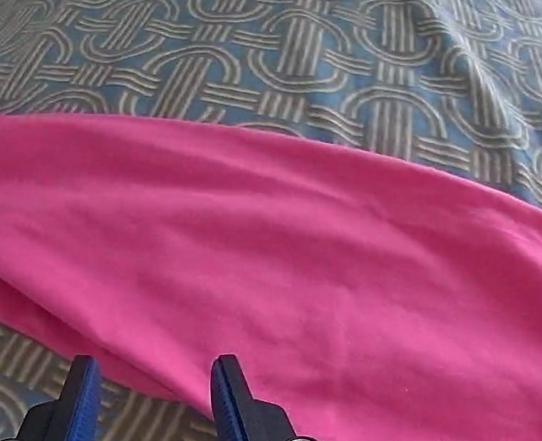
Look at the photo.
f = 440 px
### What's the 3D distance the point at (501, 316) to the point at (162, 236) in cm?
Roughly 15.7 centimetres

### How far from the camera would you say the bedspread @ (154, 3) is in cm?
Roughly 30.3 centimetres

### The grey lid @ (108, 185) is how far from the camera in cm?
No grey lid in view, so I can't say.

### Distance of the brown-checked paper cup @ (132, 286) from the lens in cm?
I can't spot any brown-checked paper cup.

